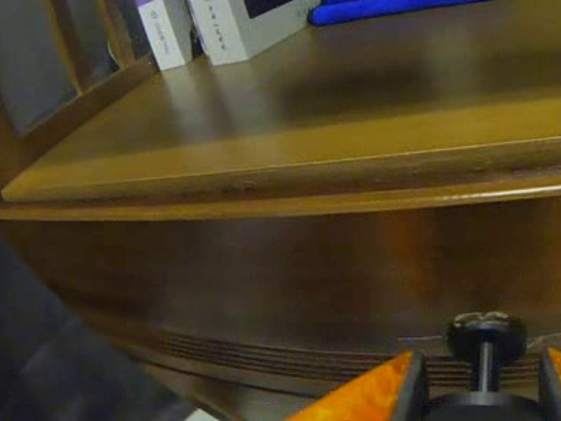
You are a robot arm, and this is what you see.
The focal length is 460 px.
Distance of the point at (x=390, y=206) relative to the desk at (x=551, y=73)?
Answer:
Somewhere around 76mm.
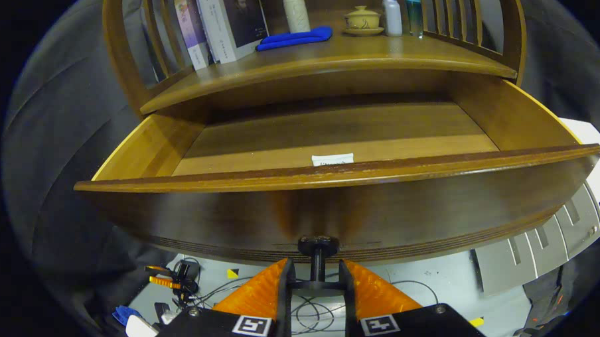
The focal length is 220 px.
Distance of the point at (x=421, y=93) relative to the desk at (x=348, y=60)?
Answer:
Somewhere around 250mm.
